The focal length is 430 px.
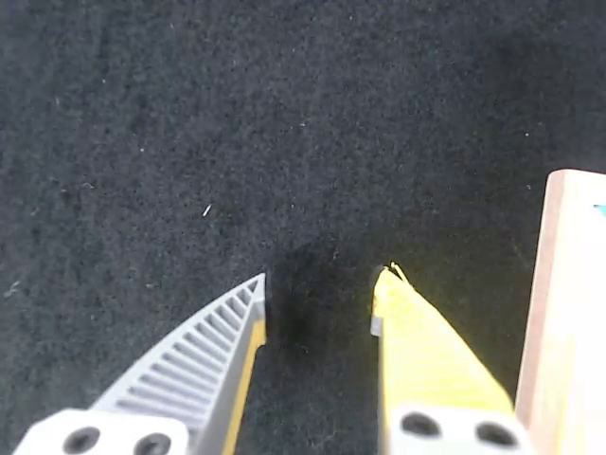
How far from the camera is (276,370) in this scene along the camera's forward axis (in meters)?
0.137

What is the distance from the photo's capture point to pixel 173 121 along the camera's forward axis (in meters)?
0.137

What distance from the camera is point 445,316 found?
0.140 meters

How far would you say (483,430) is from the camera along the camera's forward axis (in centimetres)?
7.4

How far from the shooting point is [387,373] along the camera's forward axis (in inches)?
3.58

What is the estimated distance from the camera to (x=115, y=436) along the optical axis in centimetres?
7.1

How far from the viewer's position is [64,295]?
0.134 m

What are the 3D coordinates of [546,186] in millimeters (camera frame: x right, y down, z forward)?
(83, -12, 141)

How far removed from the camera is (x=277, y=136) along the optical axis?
0.454 feet

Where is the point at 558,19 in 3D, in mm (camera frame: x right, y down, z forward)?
(89, -68, 144)

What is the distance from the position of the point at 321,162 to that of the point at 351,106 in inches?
0.82

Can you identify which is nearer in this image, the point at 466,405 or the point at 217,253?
the point at 466,405

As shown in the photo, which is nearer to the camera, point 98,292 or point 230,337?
point 230,337

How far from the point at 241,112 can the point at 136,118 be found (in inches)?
1.30

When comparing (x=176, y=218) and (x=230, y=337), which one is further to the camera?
(x=176, y=218)

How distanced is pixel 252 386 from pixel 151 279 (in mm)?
46

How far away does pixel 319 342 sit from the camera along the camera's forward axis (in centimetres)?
13.7

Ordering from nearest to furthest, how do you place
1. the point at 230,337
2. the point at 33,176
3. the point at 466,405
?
the point at 466,405, the point at 230,337, the point at 33,176

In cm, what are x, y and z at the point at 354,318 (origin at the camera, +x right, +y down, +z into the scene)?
(2.0, 3.1, 13.8)

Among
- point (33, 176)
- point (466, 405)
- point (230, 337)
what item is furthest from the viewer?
point (33, 176)

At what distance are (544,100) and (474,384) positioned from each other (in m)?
0.104

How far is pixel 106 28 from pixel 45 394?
115mm

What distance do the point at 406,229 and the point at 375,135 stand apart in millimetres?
32
